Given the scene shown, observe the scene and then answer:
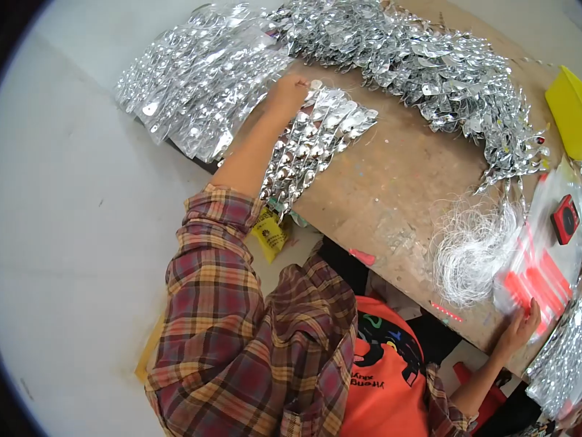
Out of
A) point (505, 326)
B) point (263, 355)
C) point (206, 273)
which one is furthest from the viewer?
point (505, 326)

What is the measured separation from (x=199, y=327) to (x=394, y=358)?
25.9 cm

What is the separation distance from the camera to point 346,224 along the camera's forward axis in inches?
15.35

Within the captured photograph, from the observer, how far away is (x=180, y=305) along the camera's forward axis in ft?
0.607

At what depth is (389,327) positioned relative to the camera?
0.352 metres

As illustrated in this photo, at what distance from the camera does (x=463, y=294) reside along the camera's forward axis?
30.7 centimetres

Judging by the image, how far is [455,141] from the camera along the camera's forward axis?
0.365m

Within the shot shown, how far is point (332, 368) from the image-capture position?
0.159m

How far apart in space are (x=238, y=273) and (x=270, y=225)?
803 mm

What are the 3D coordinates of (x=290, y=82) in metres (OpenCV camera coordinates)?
(-0.007, -0.239, 0.343)

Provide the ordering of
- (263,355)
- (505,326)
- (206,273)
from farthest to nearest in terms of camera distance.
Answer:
(505,326) > (206,273) > (263,355)

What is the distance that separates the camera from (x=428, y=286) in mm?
332

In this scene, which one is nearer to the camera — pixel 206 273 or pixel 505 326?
pixel 206 273

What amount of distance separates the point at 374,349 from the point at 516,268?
0.351m

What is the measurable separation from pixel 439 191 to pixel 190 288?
43.6 centimetres

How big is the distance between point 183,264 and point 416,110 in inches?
20.47

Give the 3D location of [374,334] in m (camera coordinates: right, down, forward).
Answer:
(0.133, 0.191, 0.312)

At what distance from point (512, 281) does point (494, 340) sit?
0.437ft

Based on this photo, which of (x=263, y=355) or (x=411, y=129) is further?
(x=411, y=129)

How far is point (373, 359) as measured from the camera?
23.1 centimetres

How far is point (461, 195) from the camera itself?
0.347m

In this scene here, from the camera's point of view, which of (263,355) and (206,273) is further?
(206,273)

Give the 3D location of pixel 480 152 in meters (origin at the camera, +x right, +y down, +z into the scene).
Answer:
(0.413, -0.150, 0.346)
